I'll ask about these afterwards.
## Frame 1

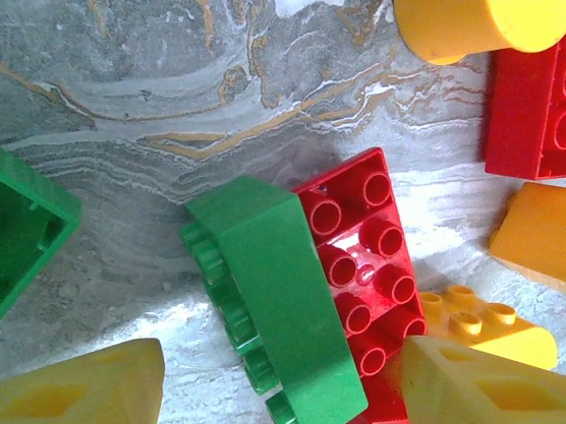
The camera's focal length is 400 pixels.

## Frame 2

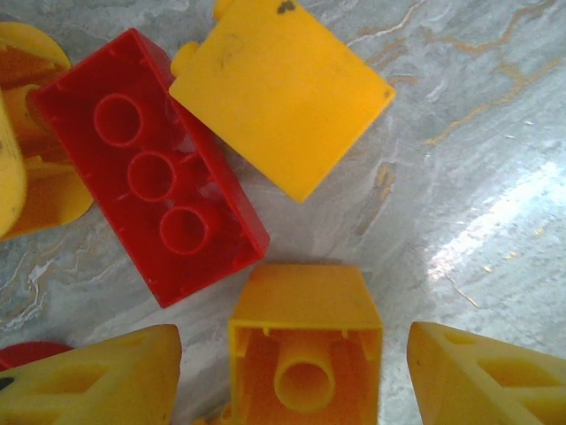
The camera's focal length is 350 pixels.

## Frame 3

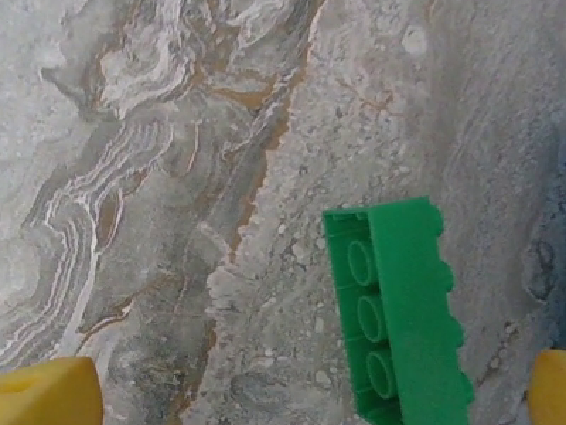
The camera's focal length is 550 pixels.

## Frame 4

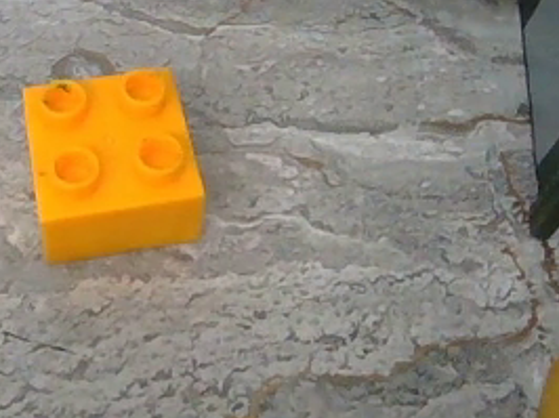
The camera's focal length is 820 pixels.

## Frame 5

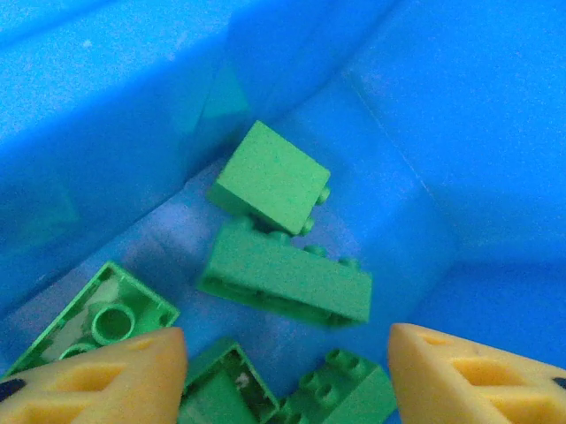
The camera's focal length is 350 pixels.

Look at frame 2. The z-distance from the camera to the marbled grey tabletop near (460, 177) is 4.1 inches.
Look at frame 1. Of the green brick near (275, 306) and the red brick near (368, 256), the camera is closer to the green brick.
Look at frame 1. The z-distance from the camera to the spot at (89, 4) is 3.4 inches.
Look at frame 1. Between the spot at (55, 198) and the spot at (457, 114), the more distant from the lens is the spot at (457, 114).
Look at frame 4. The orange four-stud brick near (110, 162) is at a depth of 6.1 inches.
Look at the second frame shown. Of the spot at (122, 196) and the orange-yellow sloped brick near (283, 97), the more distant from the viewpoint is the spot at (122, 196).
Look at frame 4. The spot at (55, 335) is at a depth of 6.1 inches.
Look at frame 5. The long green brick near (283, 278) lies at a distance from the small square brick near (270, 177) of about 1.6 inches.
